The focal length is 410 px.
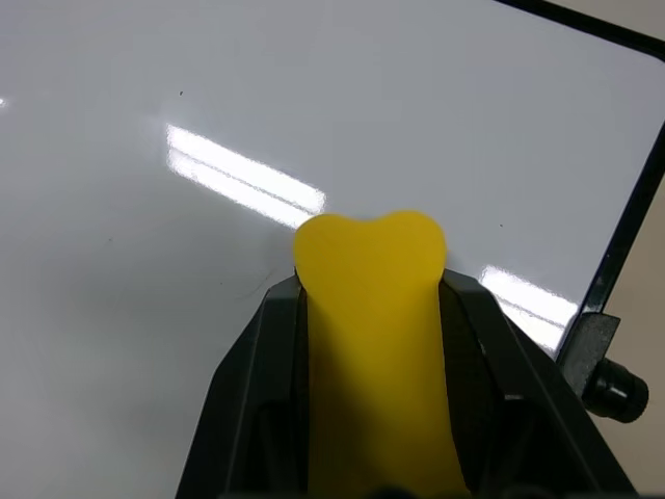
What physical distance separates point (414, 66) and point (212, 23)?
2.54 inches

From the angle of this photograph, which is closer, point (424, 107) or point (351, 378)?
point (351, 378)

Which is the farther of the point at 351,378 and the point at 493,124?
the point at 493,124

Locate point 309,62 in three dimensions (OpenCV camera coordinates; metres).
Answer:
(-0.005, -0.056, 0.124)

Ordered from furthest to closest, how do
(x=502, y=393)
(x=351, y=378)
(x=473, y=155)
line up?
(x=473, y=155)
(x=351, y=378)
(x=502, y=393)

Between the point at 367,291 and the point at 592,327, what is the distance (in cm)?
6.3

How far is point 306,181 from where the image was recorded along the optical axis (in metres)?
0.119

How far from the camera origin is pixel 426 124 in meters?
0.119

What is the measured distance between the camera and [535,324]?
0.106m

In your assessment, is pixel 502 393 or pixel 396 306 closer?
pixel 502 393

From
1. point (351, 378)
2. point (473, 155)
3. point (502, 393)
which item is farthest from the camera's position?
point (473, 155)

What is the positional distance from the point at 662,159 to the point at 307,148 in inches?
3.87

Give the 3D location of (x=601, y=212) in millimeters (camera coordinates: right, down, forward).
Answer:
(74, -10, 109)

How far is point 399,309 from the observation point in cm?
8.7

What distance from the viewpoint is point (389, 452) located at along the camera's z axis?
0.081 meters

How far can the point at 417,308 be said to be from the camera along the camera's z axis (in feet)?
0.285

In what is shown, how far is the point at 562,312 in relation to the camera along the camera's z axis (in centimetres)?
10.6

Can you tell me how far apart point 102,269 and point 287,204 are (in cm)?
5.7

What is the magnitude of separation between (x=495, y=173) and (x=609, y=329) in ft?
0.163

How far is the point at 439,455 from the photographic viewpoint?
0.079 m

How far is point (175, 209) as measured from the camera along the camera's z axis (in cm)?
12.0

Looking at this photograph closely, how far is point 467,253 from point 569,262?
0.086ft

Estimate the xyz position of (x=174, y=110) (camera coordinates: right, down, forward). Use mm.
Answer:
(-47, -42, 125)
